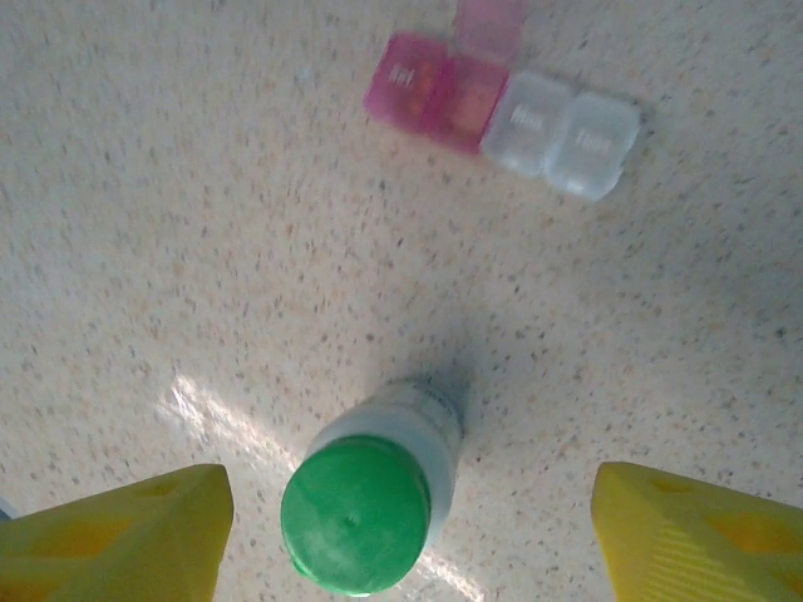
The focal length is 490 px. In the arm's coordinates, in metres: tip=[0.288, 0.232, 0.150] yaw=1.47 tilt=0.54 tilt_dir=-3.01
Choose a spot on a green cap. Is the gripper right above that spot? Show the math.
Green cap: pixel (358, 507)
Going straight down, the gripper lands at: (440, 422)
Error right in the picture ≈ -0.018 m
Error up in the picture ≈ -0.016 m
Picture right, in the arm's axes = (cos(yaw), sin(yaw)) = (cos(1.47), sin(1.47)) = (0.101, 0.995)
Picture up, in the arm's axes = (-sin(yaw), cos(yaw)) = (-0.995, 0.101)
Move = error right × picture right + error up × picture up = -0.018 × (0.101, 0.995) + (-0.016) × (-0.995, 0.101) = (0.014, -0.020) m
Goal = tip + move = (0.288, 0.232) + (0.014, -0.020) = (0.302, 0.212) m
Length of the move = √(0.014² + (-0.020)²) = 0.024 m
Lined up (within 0.02 m)? 0.024 ≥ 0.02, so no
